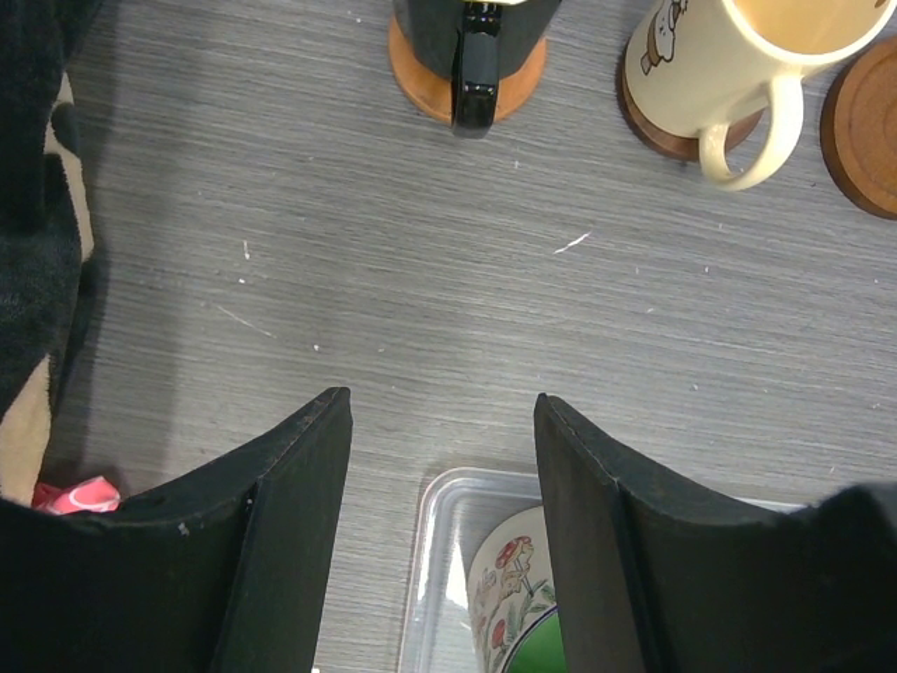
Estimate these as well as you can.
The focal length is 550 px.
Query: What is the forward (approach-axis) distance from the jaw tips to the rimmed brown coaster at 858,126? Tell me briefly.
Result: 0.219 m or so.
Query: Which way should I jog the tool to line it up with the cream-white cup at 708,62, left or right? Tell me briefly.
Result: Easy: right.
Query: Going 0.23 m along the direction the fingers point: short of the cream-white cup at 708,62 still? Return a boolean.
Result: false
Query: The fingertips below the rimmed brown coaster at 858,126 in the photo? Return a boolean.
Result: True.
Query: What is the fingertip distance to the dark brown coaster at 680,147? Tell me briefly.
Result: 0.248 m in a straight line.
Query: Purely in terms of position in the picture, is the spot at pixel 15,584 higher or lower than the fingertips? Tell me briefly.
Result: In the picture, the spot at pixel 15,584 appears lower than the fingertips.
